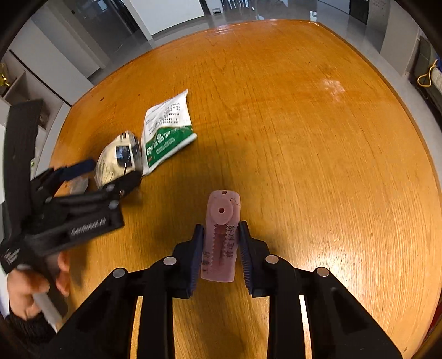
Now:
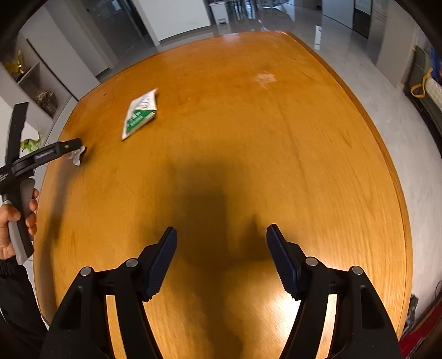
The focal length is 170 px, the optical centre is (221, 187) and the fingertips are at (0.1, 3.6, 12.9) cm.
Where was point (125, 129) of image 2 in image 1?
[145, 157]
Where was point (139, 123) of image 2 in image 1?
[171, 150]
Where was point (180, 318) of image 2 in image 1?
out of view
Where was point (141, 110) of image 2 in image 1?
[171, 128]
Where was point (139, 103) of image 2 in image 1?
[165, 116]
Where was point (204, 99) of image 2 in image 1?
[269, 113]
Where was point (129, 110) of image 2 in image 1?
[147, 125]
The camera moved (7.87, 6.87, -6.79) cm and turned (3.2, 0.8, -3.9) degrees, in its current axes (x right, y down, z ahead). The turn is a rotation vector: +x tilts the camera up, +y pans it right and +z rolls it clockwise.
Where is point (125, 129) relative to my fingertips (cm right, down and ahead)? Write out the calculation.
Same point in image 1: (145, 157)
Lens distortion: too large to triangulate
Depth ≈ 23.5 cm
Right of the camera ≈ -15.8 cm
Down from the camera ≈ -9.5 cm
Offset = (right, down, depth) - fingertips = (-15.8, -9.5, 23.5) - (0.1, 3.6, 12.9) = (-15.9, -13.1, 10.6) cm
Between the fingers? no
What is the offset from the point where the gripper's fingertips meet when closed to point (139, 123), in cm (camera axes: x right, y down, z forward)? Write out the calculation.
Same point in image 1: (171, 150)
Lens distortion: too large to triangulate
Depth ≈ 23.0 cm
Right of the camera ≈ -12.7 cm
Down from the camera ≈ -10.0 cm
Offset = (right, down, depth) - fingertips = (-12.7, -10.0, 23.0) - (0.1, 3.6, 12.9) = (-12.8, -13.6, 10.1) cm
Between the fingers? no
